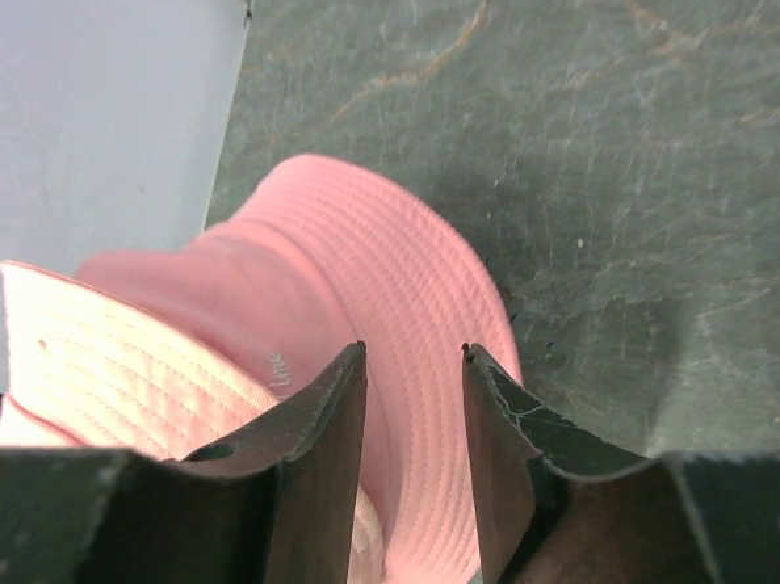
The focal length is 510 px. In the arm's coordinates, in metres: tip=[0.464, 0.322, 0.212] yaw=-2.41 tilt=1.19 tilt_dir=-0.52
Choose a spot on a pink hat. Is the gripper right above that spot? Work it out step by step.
Pink hat: at (152, 353)
Spot straight below the gripper: (617, 379)
Gap right in the picture ~ -0.077 m
Gap up in the picture ~ 0.004 m
Picture right, in the arm's axes = (cos(yaw), sin(yaw)) = (cos(-2.41), sin(-2.41)) = (-0.744, -0.668)
Picture up, in the arm's axes = (-sin(yaw), cos(yaw)) = (0.668, -0.744)
Move = gap right * picture right + gap up * picture up = -0.077 * (-0.744, -0.668) + 0.004 * (0.668, -0.744) = (0.060, 0.048) m
Goal = tip + move = (0.464, 0.322) + (0.060, 0.048) = (0.524, 0.370) m
Distance to move = sqrt(0.060**2 + 0.048**2) = 0.077 m
Lined up (within 0.02 m)? 0.077 >= 0.02, so no
